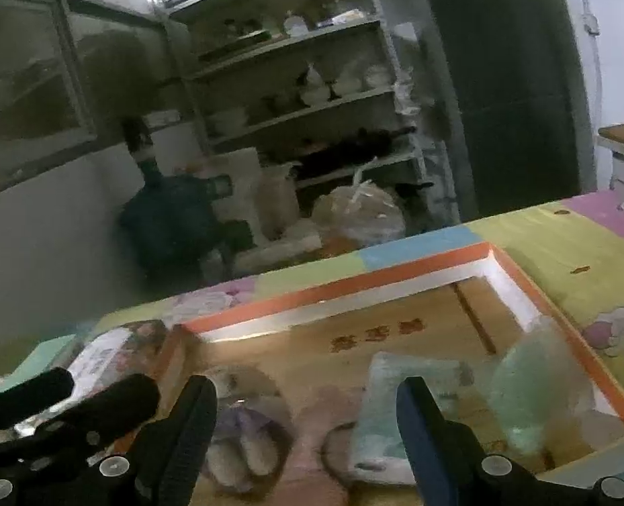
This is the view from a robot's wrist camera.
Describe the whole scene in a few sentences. A shallow box with an orange rim and a wood-look base sits on a colourful tablecloth, holding several items, including a pale packet and a translucent greenish item. Black gripper fingers reach in from the bottom of the view. Behind the table are shelves filled with assorted things and a dark doorway or panel.
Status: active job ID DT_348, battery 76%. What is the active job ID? DT_348
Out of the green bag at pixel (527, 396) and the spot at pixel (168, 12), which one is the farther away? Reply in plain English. My answer is the spot at pixel (168, 12).
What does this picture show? It shows a robot gripper's view over a table with a tray-like box of assorted items, in a dim room with cluttered shelves.
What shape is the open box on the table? It is rectangular.
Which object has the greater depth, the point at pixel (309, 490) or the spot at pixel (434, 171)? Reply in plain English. The spot at pixel (434, 171) is the farther one.
